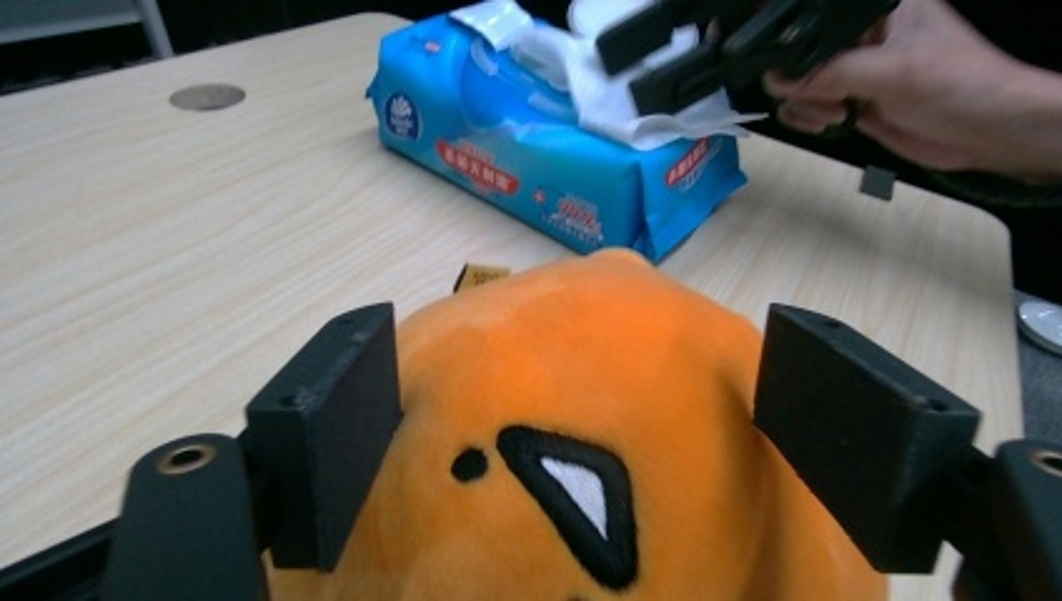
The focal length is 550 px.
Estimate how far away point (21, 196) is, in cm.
28.7
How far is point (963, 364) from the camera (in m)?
0.260
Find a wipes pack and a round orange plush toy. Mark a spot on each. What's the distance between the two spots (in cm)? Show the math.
Wipes pack: at (484, 118), depth ≈ 28.4 cm
Round orange plush toy: at (584, 482), depth ≈ 8.6 cm
Gap across the image ≈ 12.8 cm
Depth gap = 28.4 − 8.6 = 19.8 cm
Straight-line distance = √(gap across the image² + depth gap²) = √(12.8² + 19.8²) = 23.6 cm
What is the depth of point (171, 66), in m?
0.427
